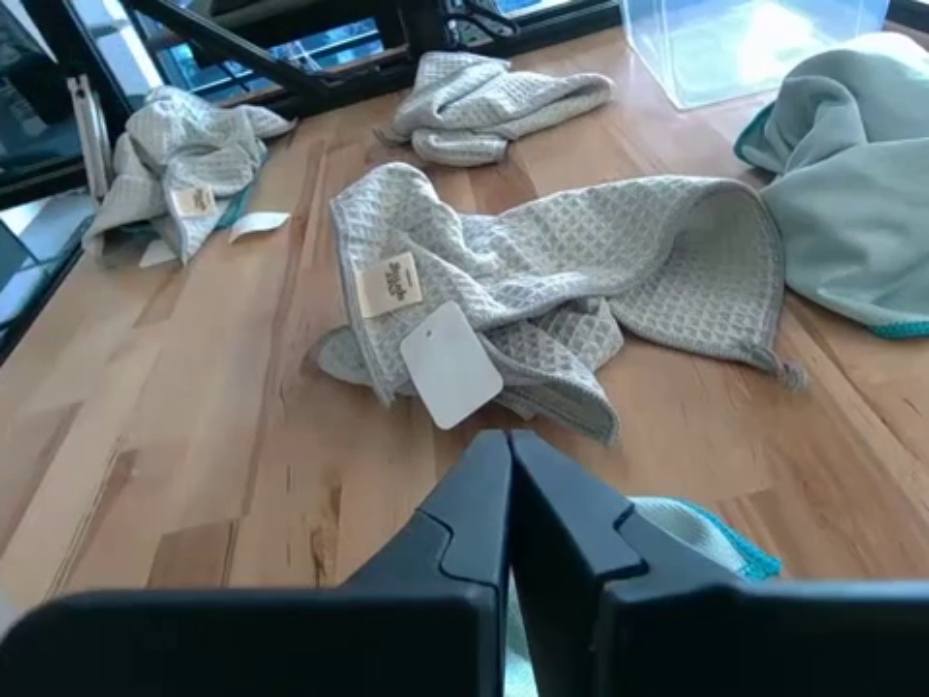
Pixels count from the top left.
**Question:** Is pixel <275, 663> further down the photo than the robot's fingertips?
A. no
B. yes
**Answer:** B

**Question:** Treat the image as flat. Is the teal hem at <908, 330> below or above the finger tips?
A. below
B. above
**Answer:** B

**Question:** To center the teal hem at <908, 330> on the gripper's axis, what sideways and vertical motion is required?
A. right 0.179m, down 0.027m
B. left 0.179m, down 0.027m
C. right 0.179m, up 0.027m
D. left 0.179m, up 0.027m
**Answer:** A

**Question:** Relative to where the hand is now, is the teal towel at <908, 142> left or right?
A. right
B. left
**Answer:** A

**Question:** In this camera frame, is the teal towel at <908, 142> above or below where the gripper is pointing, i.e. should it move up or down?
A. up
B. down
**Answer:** A

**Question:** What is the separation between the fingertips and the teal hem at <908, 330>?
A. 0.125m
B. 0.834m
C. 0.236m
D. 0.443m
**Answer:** C

